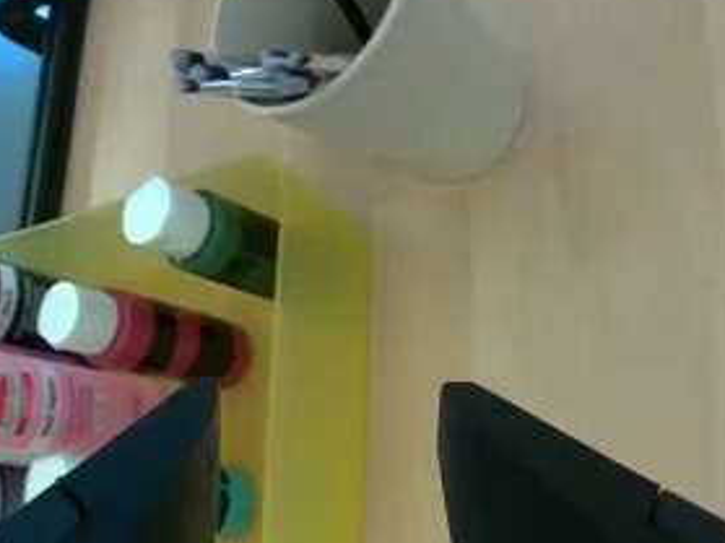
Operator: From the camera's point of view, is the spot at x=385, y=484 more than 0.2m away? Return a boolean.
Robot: true
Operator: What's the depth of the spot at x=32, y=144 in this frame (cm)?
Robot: 53.0
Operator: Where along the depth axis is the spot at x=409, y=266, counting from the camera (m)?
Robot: 0.359
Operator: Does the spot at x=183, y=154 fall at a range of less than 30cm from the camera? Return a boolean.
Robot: false
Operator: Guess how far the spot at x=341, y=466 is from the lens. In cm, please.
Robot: 32.7
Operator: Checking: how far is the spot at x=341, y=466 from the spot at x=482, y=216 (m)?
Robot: 0.113
